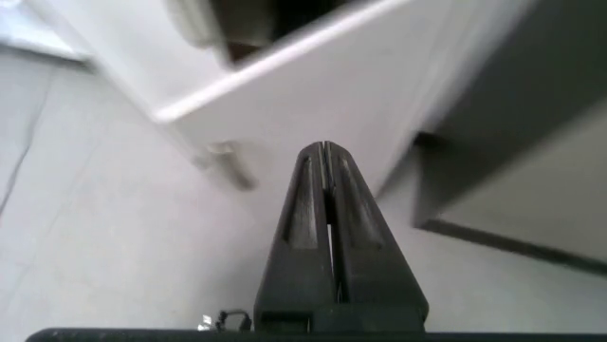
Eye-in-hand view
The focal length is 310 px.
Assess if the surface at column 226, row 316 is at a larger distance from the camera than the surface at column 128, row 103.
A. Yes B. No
B

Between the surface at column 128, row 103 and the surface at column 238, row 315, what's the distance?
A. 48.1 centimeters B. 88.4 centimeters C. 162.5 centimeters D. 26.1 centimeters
B

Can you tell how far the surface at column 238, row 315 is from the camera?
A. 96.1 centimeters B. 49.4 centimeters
A

